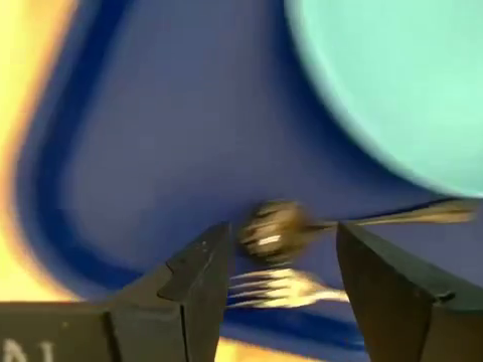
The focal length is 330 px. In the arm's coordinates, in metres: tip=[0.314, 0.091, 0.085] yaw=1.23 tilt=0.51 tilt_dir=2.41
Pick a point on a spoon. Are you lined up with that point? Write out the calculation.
Spoon: at (279, 230)
Going straight down, the gripper lands at: (243, 234)
Offset right in the image: about 0.021 m
Offset up in the image: about 0.002 m
Image right, in the arm's axes = (cos(yaw), sin(yaw)) = (cos(1.23), sin(1.23)) = (0.334, 0.942)
Image up, in the arm's axes = (-sin(yaw), cos(yaw)) = (-0.942, 0.334)
Move = offset right * image right + offset up * image up = 0.021 * (0.334, 0.942) + 0.002 * (-0.942, 0.334) = (0.005, 0.020) m
Target = tip + move = (0.314, 0.091) + (0.005, 0.020) = (0.319, 0.111) m
Length of the move = sqrt(0.005^2 + 0.020^2) = 0.021 m
Lined up (within 0.02 m)? 0.021 >= 0.02, so no
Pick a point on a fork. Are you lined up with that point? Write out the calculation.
Fork: at (275, 288)
Going straight down, the gripper lands at: (243, 234)
Offset right in the image: about 0.021 m
Offset up in the image: about -0.032 m
Image right, in the arm's axes = (cos(yaw), sin(yaw)) = (cos(1.23), sin(1.23)) = (0.334, 0.942)
Image up, in the arm's axes = (-sin(yaw), cos(yaw)) = (-0.942, 0.334)
Move = offset right * image right + offset up * image up = 0.021 * (0.334, 0.942) + (-0.032) * (-0.942, 0.334) = (0.037, 0.009) m
Target = tip + move = (0.314, 0.091) + (0.037, 0.009) = (0.351, 0.100) m
Length of the move = sqrt(0.037^2 + 0.009^2) = 0.038 m
Lined up (within 0.02 m)? 0.038 >= 0.02, so no
